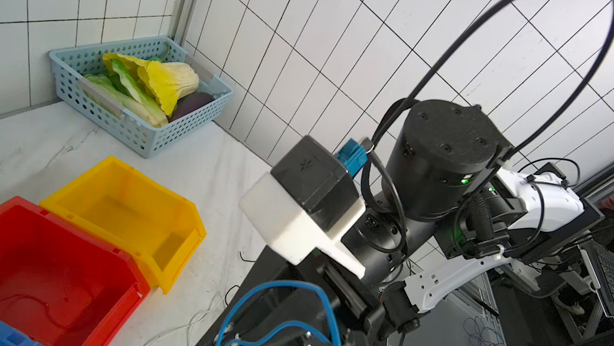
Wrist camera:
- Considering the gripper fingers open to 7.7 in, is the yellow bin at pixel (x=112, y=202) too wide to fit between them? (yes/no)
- no
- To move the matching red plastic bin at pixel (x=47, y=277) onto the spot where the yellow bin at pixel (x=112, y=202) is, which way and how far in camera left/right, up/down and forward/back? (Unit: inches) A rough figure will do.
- right by 0 in; up by 3 in; forward by 4 in
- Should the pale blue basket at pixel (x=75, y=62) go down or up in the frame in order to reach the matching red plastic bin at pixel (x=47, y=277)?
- down
